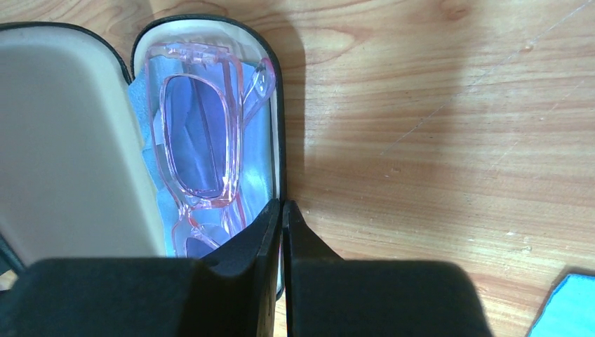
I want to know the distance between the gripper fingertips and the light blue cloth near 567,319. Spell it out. One hundred thirty millimetres.
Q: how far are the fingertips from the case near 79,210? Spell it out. One hundred twenty-nine millimetres.
